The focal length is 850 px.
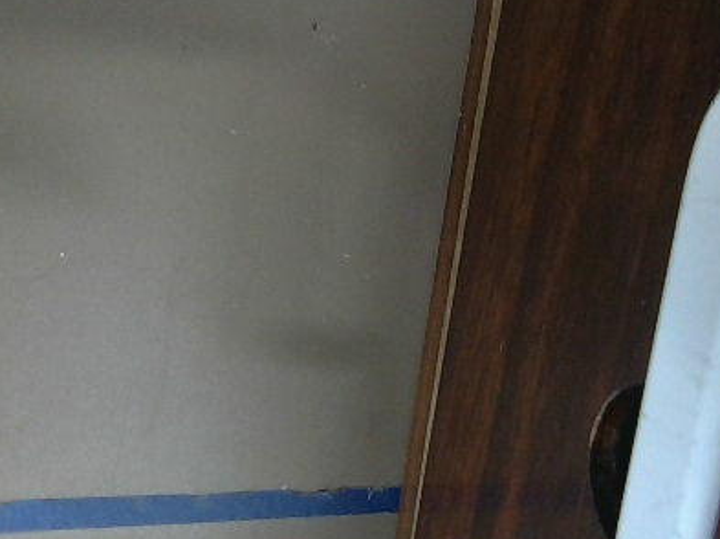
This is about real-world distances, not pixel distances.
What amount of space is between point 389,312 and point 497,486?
0.07 metres

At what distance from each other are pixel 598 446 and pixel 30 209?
0.16 metres

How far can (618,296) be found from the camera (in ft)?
0.64

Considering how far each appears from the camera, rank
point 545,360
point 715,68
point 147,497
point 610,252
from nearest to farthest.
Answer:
1. point 715,68
2. point 610,252
3. point 545,360
4. point 147,497

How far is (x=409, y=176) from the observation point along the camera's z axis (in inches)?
10.83

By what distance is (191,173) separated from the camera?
0.25 m

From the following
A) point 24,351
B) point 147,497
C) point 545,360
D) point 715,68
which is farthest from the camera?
point 147,497

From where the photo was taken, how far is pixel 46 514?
25.6cm

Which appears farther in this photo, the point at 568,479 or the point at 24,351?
the point at 24,351

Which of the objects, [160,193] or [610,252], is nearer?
[610,252]

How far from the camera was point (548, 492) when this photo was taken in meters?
0.22

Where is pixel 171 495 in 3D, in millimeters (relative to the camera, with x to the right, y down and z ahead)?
(-58, 70, 269)

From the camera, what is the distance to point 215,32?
0.804 feet

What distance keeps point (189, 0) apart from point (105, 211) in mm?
64

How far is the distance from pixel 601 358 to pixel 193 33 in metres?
0.14

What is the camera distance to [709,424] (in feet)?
0.38

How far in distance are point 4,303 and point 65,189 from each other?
36mm

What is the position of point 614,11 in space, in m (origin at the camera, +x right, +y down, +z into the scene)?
(0.062, -0.063, 0.203)

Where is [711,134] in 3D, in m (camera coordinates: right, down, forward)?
(0.050, -0.019, 0.118)

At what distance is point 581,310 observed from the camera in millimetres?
208

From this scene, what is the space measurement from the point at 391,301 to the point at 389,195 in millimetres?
36

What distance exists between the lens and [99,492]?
0.26 meters

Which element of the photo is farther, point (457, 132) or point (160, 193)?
point (457, 132)
